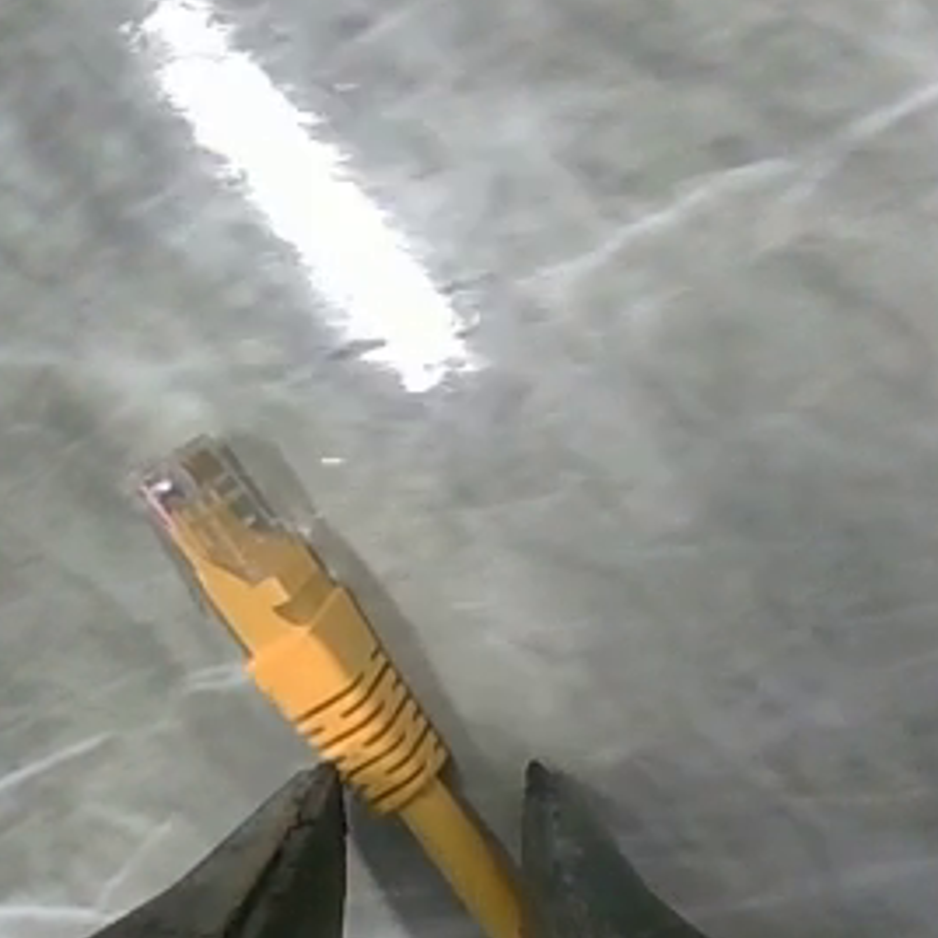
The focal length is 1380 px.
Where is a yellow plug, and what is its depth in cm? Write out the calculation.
Pixel: (323, 670)
Edges: (304, 736), (399, 676)
Size in pixels = √((399 - 304)² + (736 - 676)²) = 112 px
True size ≈ 1.2 cm
Depth = focal length × true size / size in pixels = 1380 × 1.2 / 112 = 14.8 cm
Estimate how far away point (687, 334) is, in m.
0.134
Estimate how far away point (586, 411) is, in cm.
13.8
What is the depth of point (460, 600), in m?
0.147
